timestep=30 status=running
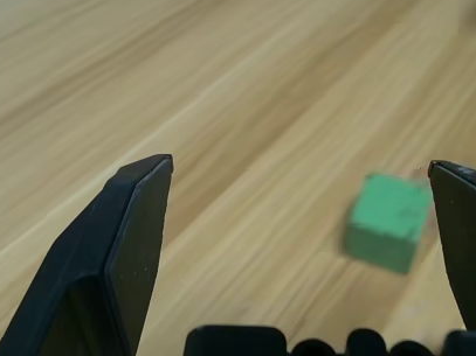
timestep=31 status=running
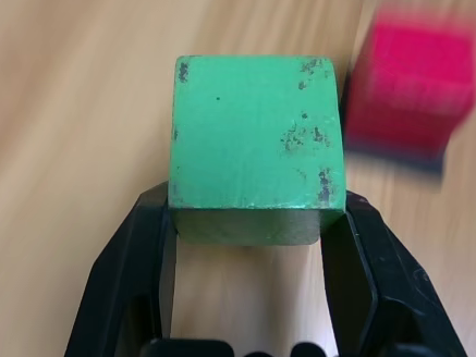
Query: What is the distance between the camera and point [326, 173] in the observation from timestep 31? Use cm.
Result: 9cm.
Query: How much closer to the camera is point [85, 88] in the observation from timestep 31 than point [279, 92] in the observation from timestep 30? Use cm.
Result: 19cm.
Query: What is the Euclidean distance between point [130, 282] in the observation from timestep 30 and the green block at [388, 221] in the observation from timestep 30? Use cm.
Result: 19cm.
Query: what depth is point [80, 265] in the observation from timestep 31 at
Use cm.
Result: 16cm.
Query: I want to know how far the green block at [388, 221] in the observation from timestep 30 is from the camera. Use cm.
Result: 25cm.
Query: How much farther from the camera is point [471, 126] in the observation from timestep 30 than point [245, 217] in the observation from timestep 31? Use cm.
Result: 24cm.
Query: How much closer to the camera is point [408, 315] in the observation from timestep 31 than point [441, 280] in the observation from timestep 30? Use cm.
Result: 19cm.
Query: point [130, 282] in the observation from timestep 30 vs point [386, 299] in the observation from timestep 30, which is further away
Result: Point [386, 299] in the observation from timestep 30.
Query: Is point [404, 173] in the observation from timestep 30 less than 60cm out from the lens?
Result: Yes.
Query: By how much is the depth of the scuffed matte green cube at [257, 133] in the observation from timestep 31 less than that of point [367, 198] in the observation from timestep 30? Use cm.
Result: 16cm.
